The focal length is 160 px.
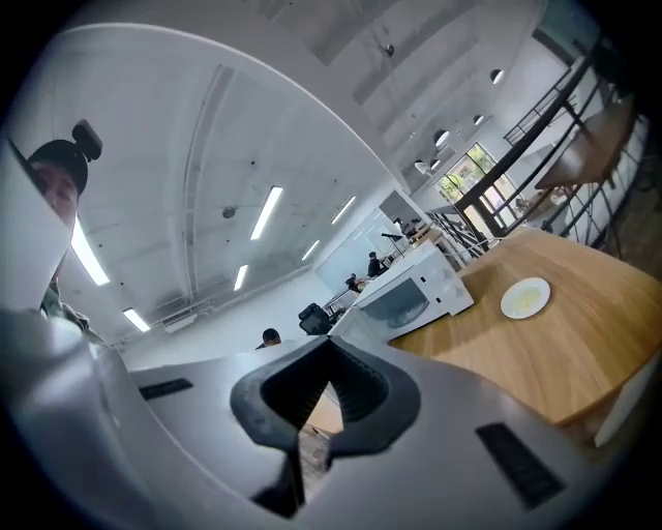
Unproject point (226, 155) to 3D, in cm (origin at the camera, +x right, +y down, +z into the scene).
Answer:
(-160.6, -162.1, 182.5)

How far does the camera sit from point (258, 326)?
462.3 cm

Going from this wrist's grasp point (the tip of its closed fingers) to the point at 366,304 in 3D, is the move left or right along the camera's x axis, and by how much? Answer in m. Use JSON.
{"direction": "right", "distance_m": 0.163}

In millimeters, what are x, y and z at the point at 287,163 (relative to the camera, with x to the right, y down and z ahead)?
(-926, -2052, 2834)

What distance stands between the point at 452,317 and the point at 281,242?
563.6cm

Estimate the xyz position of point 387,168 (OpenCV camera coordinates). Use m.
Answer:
(1.015, -1.740, 2.535)

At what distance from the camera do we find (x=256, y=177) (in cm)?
260.0

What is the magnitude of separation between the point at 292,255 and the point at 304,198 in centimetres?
302.3

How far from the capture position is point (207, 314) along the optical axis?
12.330 ft

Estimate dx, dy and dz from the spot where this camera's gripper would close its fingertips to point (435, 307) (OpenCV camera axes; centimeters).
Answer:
(42.6, 12.9, 44.5)

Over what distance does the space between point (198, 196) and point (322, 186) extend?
3.433 meters

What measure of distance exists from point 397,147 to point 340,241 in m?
3.987

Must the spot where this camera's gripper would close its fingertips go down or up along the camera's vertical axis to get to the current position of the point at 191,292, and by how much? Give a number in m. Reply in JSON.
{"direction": "down", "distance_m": 0.709}

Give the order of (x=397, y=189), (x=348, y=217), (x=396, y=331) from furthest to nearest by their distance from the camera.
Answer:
(x=348, y=217)
(x=397, y=189)
(x=396, y=331)

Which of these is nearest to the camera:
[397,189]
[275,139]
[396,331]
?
[396,331]

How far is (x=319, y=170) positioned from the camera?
371.5 cm

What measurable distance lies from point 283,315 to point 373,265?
3.544m

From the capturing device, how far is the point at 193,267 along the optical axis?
9.354ft

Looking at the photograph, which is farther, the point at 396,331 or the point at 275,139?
the point at 275,139

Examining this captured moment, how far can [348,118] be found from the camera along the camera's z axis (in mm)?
1067

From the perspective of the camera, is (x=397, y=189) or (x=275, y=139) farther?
(x=397, y=189)

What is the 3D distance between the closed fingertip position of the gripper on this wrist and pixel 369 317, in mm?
676

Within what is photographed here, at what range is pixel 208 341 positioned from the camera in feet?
11.604

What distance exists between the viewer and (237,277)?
3566 mm

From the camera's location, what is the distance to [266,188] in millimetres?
3050

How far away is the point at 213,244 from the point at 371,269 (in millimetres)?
4233
